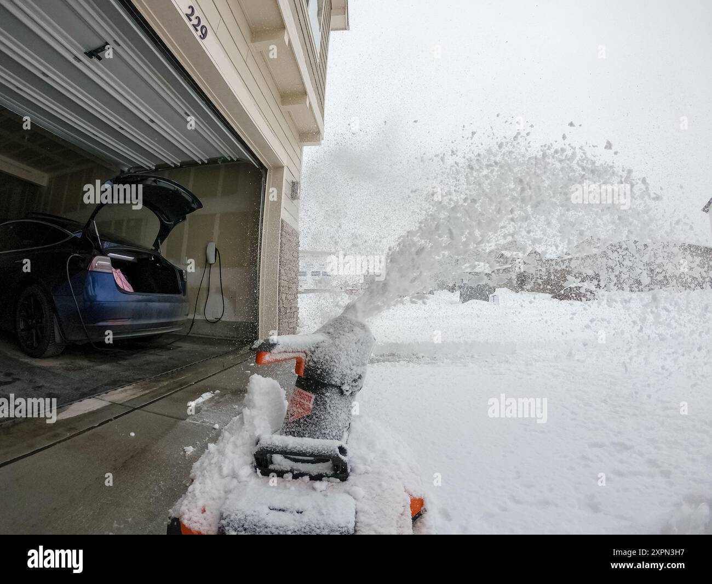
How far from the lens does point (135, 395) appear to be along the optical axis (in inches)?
95.9

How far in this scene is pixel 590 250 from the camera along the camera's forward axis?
8.43 feet

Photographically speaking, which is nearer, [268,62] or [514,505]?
[514,505]

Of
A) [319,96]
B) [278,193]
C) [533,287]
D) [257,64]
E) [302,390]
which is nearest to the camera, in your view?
[302,390]

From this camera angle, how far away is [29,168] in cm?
513

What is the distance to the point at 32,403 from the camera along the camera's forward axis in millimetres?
2061

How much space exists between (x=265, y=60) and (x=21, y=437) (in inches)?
202

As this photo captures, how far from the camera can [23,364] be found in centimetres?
270

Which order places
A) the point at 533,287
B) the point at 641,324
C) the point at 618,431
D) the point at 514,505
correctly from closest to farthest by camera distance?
the point at 514,505
the point at 618,431
the point at 641,324
the point at 533,287

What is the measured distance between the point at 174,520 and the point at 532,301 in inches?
272

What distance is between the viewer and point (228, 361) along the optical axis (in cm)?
390

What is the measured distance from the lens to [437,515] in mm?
1210

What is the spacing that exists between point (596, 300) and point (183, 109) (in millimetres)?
5489

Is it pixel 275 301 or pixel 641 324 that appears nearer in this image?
pixel 641 324

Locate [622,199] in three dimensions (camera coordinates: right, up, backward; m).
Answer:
(2.14, 0.74, -2.26)

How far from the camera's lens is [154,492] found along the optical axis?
1.32 metres

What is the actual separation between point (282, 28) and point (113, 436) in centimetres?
493

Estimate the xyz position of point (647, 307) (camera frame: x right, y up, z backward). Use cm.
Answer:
(259, -14, -251)

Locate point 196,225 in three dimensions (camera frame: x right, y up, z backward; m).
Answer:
(-3.21, 1.34, -5.68)

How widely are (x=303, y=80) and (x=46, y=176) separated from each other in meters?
5.20

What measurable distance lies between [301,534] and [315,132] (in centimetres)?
689

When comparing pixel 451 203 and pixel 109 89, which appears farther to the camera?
pixel 109 89

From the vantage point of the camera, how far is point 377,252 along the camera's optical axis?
8.97ft
